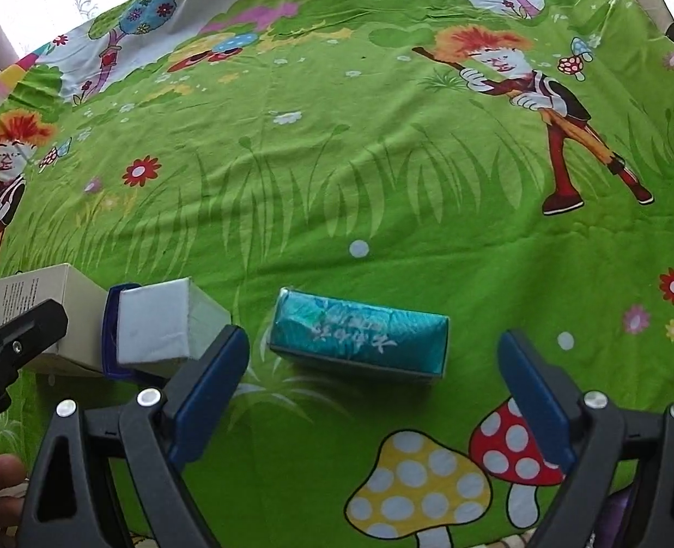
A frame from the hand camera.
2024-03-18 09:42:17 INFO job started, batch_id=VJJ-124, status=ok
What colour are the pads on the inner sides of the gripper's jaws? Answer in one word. Blue
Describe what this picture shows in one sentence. A gripper with two open jaws reaches over a cartoon-printed cloth on which a shiny packet and some boxes are lying.
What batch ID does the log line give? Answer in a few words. VJJ-124
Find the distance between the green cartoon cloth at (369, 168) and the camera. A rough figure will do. 198 millimeters
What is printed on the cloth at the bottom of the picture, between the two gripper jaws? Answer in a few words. Cartoon mushrooms with spotted caps
